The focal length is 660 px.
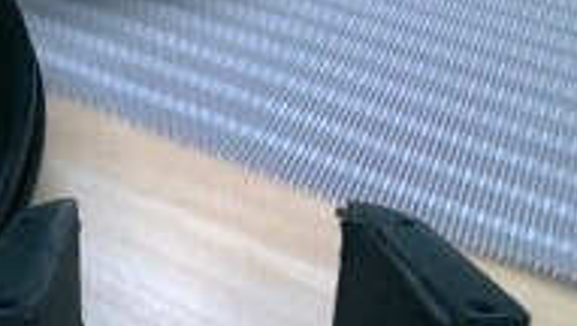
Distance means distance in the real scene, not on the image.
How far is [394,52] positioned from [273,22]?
0.04 metres

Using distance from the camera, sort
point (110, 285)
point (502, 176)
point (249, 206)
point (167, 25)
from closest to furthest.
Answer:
point (110, 285), point (249, 206), point (502, 176), point (167, 25)

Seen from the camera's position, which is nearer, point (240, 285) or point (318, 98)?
point (240, 285)

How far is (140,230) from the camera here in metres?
0.15

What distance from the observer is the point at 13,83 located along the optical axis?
12.9 centimetres

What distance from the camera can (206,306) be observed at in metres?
0.14

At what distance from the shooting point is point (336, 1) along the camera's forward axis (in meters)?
0.23

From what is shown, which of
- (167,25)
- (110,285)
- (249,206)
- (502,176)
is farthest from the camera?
(167,25)

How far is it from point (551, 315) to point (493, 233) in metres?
0.02

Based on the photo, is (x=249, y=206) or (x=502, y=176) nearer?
(x=249, y=206)

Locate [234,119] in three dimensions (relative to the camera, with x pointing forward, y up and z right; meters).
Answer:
(0.185, 0.012, -0.016)

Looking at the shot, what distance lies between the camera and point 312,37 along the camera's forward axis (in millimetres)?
217

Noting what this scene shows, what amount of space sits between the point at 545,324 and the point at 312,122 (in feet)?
0.25

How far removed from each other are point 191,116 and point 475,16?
10.9 cm

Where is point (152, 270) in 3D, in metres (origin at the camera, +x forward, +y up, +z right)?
(0.146, -0.024, -0.031)

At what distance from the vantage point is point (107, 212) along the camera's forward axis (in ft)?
0.51

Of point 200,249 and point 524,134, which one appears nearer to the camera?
point 200,249

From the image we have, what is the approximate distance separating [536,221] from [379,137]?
4.4cm

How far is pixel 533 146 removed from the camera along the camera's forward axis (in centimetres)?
19.7

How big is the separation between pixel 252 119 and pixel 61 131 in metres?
0.05

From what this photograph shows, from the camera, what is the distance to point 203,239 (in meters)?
0.15

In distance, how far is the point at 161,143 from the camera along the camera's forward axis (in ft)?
0.57

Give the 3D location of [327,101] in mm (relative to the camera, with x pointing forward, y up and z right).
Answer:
(197, 17, 10)
